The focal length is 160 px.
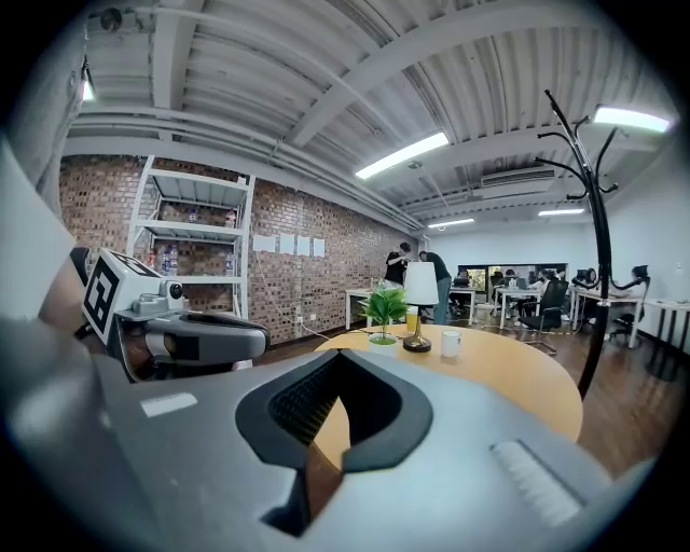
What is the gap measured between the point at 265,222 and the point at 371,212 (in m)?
2.438

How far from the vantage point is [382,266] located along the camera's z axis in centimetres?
389.3

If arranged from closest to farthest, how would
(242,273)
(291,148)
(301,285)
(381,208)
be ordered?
(242,273), (291,148), (301,285), (381,208)

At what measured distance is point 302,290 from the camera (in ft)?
8.088

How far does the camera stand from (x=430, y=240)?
5.204 meters

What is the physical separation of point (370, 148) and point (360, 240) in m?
1.761

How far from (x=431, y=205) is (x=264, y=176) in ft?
11.653

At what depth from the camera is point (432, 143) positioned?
1.278 metres

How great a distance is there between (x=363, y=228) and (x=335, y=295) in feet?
5.235

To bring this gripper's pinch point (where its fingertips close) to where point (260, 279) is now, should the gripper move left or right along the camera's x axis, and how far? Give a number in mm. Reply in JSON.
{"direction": "left", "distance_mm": 1048}

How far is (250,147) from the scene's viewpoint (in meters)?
1.551

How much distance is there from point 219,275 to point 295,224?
1276 mm

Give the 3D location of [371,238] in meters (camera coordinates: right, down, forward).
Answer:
(0.698, -0.710, 3.638)

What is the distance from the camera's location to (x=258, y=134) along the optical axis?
1400 mm

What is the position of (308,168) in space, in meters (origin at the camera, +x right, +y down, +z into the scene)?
(-0.447, -1.436, 2.086)

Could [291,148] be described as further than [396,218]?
No

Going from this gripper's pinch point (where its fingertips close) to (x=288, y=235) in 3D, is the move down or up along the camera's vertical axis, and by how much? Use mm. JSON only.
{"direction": "up", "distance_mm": 557}

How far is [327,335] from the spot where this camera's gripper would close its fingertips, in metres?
2.890

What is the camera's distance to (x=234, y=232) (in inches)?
50.33

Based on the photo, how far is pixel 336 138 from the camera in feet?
6.507

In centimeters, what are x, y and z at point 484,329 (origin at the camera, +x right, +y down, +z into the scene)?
(278.8, 114.9, 246.7)

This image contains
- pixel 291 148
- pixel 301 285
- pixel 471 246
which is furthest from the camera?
pixel 471 246

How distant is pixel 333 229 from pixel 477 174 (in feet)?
9.906

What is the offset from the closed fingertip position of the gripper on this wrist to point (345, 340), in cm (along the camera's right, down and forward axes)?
(3.2, 30.3, 68.7)

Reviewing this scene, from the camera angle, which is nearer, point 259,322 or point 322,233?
point 259,322

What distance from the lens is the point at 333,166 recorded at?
267.3cm
